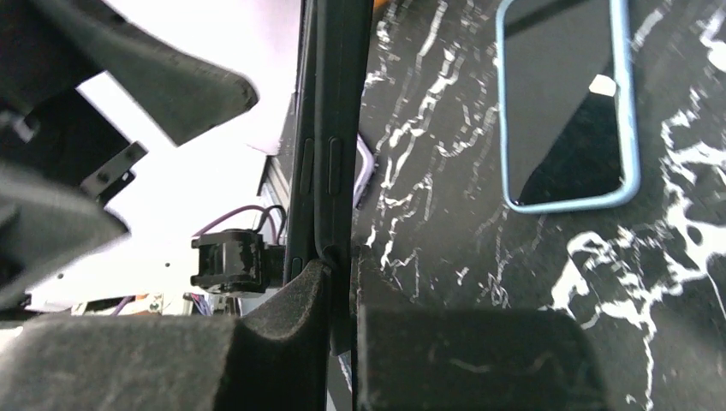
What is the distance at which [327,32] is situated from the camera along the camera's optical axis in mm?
84

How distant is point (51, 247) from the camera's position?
0.12 meters

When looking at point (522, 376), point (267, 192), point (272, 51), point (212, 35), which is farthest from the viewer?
point (267, 192)

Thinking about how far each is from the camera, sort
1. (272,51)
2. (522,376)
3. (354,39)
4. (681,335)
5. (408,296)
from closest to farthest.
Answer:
(522,376), (354,39), (681,335), (408,296), (272,51)

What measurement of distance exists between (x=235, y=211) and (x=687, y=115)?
0.73 m

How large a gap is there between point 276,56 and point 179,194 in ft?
1.04

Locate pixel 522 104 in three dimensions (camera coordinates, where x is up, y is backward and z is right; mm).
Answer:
(68, -240, 103)

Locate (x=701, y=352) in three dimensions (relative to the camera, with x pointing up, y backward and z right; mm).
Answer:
(-64, -163, 150)

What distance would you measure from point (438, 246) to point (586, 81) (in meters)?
0.16

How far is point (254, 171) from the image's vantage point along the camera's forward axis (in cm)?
74.7

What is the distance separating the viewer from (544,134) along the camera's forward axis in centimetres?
22.5

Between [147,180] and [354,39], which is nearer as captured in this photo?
[354,39]

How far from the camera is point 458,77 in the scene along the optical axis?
30.8 centimetres

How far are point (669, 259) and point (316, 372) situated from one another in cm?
18.7

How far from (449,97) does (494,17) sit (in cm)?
6.7

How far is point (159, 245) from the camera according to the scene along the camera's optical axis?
457 mm

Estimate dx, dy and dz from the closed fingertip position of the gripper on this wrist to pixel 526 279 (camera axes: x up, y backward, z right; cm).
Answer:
(-2.8, -9.0, 11.4)

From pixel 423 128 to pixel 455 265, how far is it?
12.9 cm

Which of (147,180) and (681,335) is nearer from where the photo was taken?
(681,335)

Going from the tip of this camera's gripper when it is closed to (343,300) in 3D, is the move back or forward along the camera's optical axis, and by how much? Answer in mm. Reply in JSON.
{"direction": "back", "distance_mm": 38}

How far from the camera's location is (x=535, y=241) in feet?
0.78

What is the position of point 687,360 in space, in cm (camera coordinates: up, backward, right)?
(-6.9, -16.7, 14.8)

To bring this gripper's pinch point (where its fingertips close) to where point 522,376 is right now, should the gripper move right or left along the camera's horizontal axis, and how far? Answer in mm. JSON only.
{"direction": "right", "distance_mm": 21}

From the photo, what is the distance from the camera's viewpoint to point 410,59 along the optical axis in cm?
36.8

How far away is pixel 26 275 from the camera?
13.5 cm

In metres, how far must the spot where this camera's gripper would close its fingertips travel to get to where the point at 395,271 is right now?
0.22

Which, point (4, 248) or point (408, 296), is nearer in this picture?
point (4, 248)
